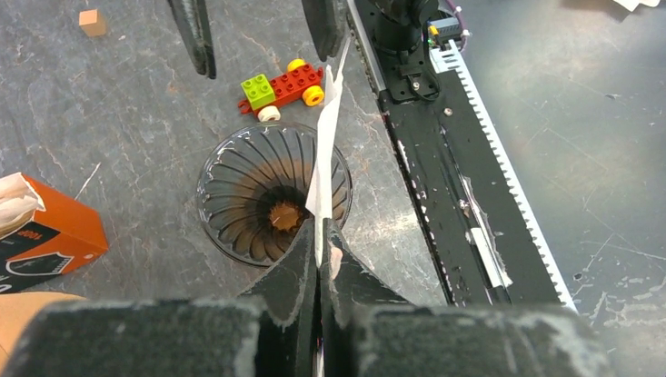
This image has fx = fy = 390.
Checking: how far is pixel column 183, row 265 from my camera right now in mm?
=> roughly 451 millimetres
Estimate how far from the lens pixel column 661, row 118 is. Answer in mm.
=> roughly 518 millimetres
closer to camera: pixel column 277, row 143 or pixel column 589, row 77?
=> pixel column 277, row 143
Pixel column 568, row 103 is how far from the camera in mm?
=> roughly 525 millimetres
Checking: how far is pixel column 547, row 90 from my camera right now in mm?
=> roughly 532 millimetres
What's the 3D distance pixel column 426, row 86 to pixel column 661, row 118 in mm?
=> roughly 309 millimetres
Please estimate how far pixel column 183, row 265 lies from pixel column 277, row 143. Answer in mm.
=> roughly 233 millimetres
